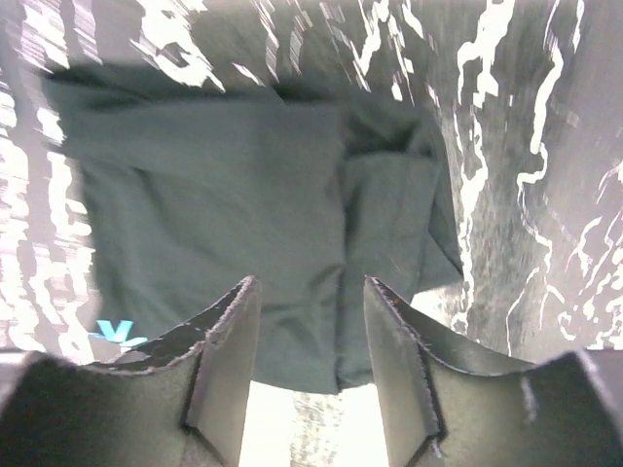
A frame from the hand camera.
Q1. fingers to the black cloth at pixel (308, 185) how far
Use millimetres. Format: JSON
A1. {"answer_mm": 100}

